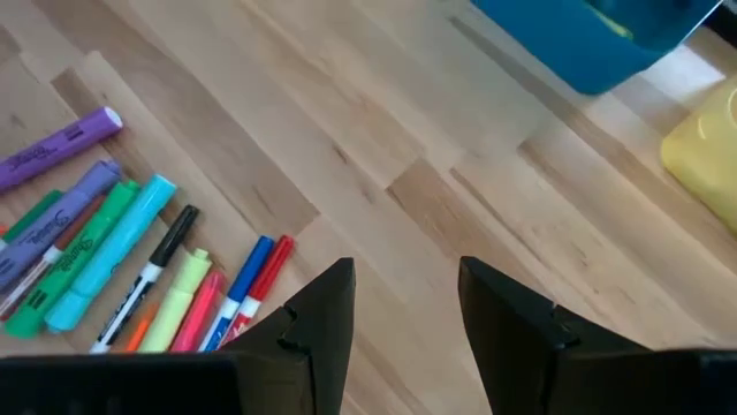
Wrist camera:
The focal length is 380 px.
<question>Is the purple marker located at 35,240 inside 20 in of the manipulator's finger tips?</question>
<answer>yep</answer>
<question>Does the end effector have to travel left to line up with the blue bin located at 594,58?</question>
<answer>nope</answer>
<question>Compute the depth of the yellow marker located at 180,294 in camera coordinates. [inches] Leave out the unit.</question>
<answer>9.8</answer>
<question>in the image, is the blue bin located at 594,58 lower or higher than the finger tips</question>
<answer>higher</answer>
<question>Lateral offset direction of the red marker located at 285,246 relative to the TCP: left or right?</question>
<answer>left</answer>
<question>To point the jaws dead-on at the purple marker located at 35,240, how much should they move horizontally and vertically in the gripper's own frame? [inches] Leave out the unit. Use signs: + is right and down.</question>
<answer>(-9.8, 2.2)</answer>
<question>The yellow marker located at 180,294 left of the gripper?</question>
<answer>yep</answer>
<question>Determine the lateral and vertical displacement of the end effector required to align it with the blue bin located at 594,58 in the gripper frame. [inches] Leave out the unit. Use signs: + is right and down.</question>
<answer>(5.4, -2.5)</answer>
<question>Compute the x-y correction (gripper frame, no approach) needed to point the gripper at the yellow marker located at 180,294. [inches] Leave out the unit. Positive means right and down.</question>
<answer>(-5.5, 3.4)</answer>
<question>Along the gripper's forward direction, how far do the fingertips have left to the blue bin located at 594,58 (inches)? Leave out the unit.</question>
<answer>6.8</answer>
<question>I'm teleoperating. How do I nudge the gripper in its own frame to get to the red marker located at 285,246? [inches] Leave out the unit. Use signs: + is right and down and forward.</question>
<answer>(-2.8, 2.4, 5.5)</answer>
